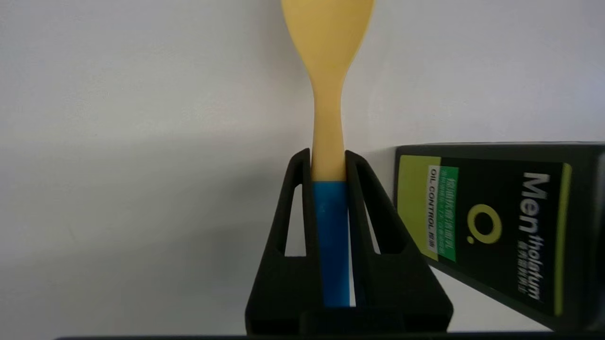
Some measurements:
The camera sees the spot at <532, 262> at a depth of 4.2 in.
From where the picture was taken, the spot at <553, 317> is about 4.0 in away.
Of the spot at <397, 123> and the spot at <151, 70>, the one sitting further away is the spot at <397, 123>.
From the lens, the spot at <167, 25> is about 5.6 in away.
